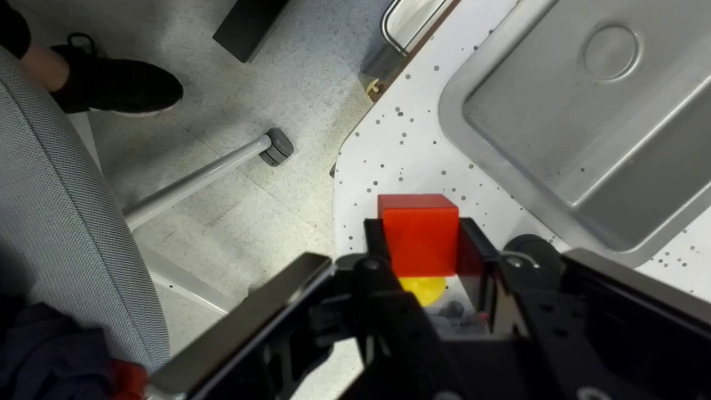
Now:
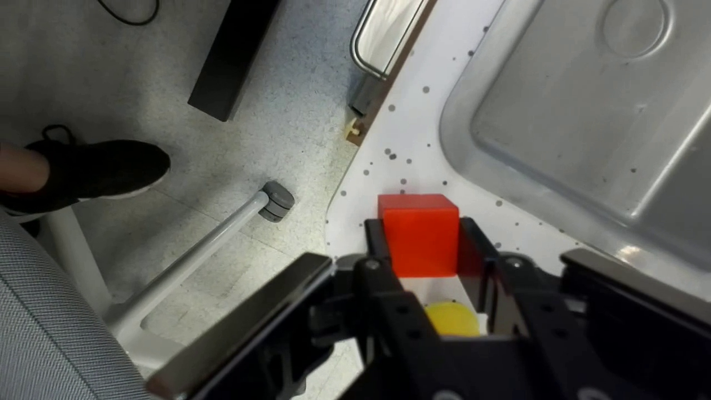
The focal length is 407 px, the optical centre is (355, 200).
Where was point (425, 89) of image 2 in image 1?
[436, 67]
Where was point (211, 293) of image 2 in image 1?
[200, 220]
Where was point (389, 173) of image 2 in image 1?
[395, 126]
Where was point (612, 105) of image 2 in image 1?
[578, 114]
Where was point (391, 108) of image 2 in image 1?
[407, 76]
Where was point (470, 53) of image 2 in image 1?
[475, 47]
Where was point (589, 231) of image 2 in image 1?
[534, 203]
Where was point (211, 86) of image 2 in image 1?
[238, 26]
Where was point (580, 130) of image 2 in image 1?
[549, 129]
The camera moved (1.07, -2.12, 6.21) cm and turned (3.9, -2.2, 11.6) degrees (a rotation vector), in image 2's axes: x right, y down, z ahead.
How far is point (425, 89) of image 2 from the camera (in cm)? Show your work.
Match in image 1: (436, 67)
Lens distortion: small
Corrected for the turn = (436, 67) rotated by (-3.9, 2.2, -11.6) degrees = (425, 81)
Parallax in y = 81 - 89 = -8 px, too small to triangulate
Depth ≈ 18.7 cm
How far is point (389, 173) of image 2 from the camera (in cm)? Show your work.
Match in image 1: (395, 126)
Lens distortion: small
Corrected for the turn = (395, 126) rotated by (-3.9, 2.2, -11.6) degrees = (397, 146)
Parallax in y = 146 - 173 = -27 px
Pixels from centre = 146 - 200 = -54 px
Depth = (focal length · move down - pixels from centre · move ahead) / parallax = (407 · (-2.12) - (-54) · 6.21) / (-27) = (-862.84 - (-335.34)) / (-27) = -527.5 / (-27) = 19.5 cm
